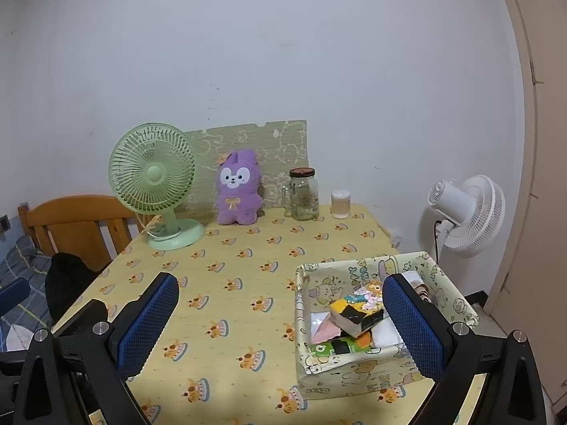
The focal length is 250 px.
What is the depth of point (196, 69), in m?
0.668
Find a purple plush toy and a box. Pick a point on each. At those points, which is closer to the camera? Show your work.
Purple plush toy: pixel (240, 203), depth ≈ 69.9 cm
Box: pixel (387, 367), depth ≈ 18.8 cm
Comparison: 18.8 < 69.9
Closer: box
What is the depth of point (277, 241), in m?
0.604
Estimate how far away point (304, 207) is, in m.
0.703
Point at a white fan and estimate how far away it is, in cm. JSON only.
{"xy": [473, 206], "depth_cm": 61.6}
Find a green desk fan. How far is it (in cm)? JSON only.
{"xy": [151, 165], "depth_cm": 49.1}
